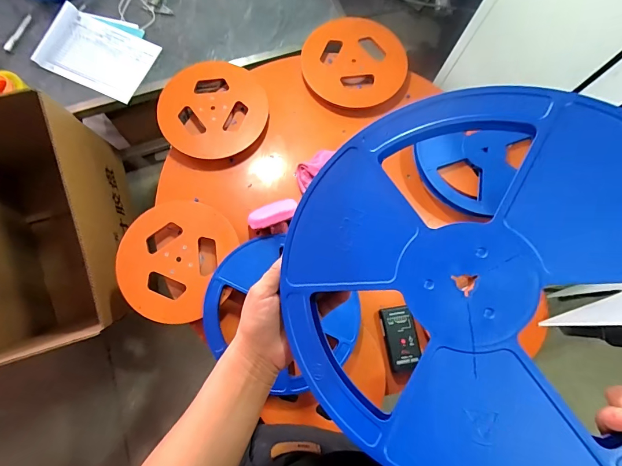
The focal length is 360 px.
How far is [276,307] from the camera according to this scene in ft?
1.165

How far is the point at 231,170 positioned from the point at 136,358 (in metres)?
0.793

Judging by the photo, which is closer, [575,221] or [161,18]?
[575,221]

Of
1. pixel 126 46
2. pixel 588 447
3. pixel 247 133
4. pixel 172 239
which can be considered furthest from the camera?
pixel 126 46

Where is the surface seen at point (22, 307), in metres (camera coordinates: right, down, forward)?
(-0.951, 0.245, 1.089)

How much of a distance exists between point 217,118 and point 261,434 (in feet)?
2.291

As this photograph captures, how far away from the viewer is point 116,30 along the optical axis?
96.4 centimetres

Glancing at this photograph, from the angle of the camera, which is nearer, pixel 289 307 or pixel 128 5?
pixel 289 307

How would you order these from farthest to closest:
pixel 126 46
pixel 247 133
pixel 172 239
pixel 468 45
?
pixel 468 45 → pixel 126 46 → pixel 247 133 → pixel 172 239

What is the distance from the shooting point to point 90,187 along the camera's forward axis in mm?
853

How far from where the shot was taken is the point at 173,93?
85.1cm

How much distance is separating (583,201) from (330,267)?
204mm

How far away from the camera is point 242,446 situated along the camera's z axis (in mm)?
336

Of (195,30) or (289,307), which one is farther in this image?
(195,30)

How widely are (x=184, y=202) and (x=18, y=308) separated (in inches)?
30.60

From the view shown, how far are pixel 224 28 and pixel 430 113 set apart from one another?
0.906 meters

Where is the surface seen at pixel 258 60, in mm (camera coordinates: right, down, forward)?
(-147, -472, 967)

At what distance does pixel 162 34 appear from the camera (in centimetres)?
98.2

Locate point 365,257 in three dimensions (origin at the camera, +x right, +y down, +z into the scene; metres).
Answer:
(0.049, 0.023, 0.335)

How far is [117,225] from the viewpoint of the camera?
3.227 ft

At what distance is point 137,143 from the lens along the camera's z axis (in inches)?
48.91

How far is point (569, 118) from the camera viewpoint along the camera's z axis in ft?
0.956

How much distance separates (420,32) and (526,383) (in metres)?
1.562
